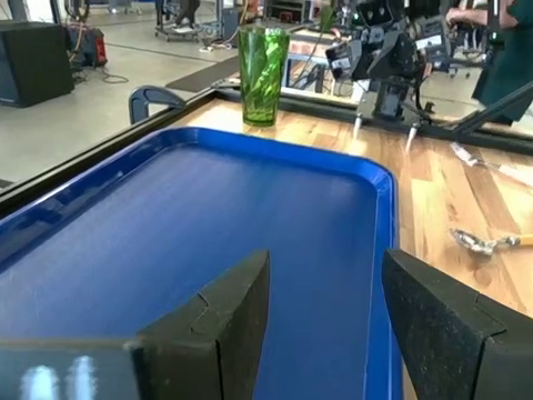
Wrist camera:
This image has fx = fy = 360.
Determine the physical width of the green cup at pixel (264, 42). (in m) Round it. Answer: about 0.07 m
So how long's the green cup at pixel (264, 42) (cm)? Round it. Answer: about 17 cm
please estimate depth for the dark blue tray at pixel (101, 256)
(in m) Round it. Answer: about 0.33 m
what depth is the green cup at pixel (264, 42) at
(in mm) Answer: about 597 mm
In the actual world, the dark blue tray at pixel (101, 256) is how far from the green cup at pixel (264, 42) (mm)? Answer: about 434 mm
